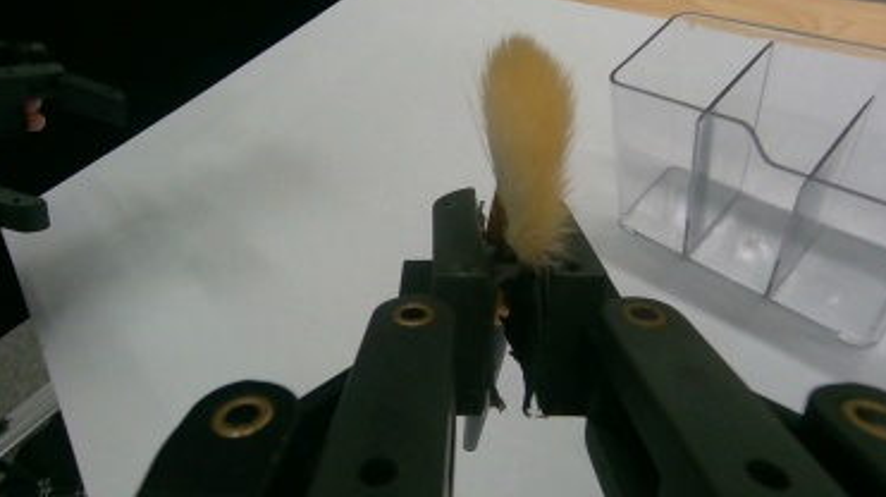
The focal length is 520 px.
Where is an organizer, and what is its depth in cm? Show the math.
Location: (786, 127)
Endpoints: (755, 291), (804, 37)
Size in the image = √((804 − 755)² + (291 − 37)²) = 259 px
Physical size ≈ 11.6 cm
Distance from the camera = focal length × physical size ÷ size in the image = 520 × 11.6 ÷ 259 = 23.3 cm
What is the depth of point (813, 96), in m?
0.227
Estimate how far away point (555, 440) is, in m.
0.231
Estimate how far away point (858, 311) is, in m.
0.213
